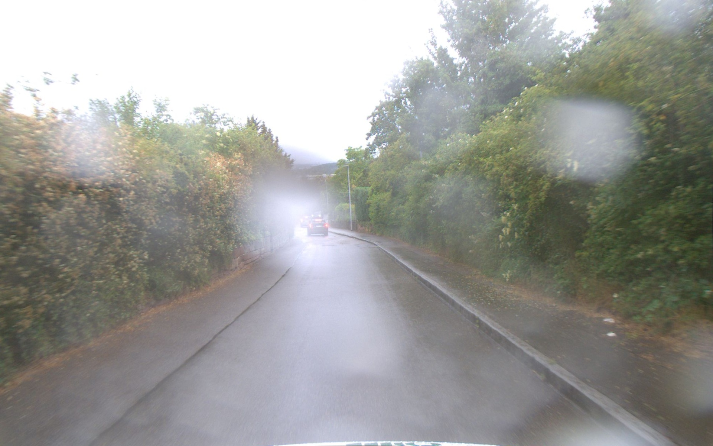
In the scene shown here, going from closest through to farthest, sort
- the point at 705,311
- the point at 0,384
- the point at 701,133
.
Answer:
the point at 0,384
the point at 701,133
the point at 705,311

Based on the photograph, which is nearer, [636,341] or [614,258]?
[636,341]

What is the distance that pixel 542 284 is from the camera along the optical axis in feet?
35.0

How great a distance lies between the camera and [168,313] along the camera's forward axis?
34.3 feet

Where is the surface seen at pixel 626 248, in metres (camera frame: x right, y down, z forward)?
(3.27, 0.35, 7.42)

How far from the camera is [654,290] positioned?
685cm

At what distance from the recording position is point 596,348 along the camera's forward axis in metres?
6.54

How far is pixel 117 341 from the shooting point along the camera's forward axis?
25.6 ft

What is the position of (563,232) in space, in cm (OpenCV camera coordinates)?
(334, 21, 994)

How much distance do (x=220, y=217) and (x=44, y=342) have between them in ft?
24.8

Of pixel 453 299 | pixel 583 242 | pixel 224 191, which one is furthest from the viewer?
pixel 224 191

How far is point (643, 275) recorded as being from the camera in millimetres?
7686

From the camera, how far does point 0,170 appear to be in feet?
15.5

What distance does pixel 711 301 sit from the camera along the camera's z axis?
6173mm

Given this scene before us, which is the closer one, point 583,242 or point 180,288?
point 583,242

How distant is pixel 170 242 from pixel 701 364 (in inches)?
344

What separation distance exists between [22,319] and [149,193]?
3.19 metres

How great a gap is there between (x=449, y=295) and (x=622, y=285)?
13.4 feet

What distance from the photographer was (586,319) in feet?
27.0

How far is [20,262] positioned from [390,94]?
107 ft

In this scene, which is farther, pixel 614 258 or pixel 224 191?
pixel 224 191

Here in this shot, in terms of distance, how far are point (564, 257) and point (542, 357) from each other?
321 cm

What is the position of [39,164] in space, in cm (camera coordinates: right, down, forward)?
(-281, -46, 523)
